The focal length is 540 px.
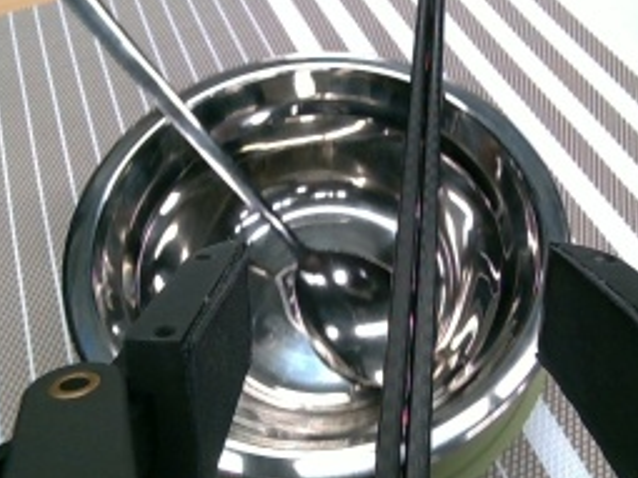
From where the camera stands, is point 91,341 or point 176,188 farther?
point 176,188

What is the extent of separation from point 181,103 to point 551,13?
0.199m

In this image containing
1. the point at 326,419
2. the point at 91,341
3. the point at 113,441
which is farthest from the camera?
the point at 326,419

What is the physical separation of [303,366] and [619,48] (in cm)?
21.3

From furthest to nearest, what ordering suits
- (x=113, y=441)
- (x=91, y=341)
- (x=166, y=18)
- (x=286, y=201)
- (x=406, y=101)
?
1. (x=166, y=18)
2. (x=286, y=201)
3. (x=406, y=101)
4. (x=91, y=341)
5. (x=113, y=441)

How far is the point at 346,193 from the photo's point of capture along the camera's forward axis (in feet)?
0.656

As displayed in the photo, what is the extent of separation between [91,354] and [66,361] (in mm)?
64

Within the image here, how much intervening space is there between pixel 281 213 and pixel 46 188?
10.3 cm

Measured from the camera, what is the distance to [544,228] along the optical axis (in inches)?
5.64

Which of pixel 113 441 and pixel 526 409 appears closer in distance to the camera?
pixel 113 441

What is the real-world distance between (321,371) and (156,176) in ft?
0.264

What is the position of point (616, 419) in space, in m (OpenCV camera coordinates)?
(0.041, 0.025, 0.072)

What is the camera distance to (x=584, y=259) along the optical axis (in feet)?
0.278

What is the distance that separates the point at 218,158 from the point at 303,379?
0.075 metres

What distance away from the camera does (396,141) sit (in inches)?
7.42

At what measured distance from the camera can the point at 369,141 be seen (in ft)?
0.629

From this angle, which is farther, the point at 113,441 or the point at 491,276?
the point at 491,276

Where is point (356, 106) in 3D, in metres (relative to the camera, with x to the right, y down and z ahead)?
(0.013, -0.046, 0.187)

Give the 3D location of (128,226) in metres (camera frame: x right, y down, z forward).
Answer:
(-0.056, -0.004, 0.165)

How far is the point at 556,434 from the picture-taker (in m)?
0.162

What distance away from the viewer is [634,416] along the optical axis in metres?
0.069

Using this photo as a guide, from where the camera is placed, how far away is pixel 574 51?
0.826ft

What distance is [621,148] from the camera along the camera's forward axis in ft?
0.720
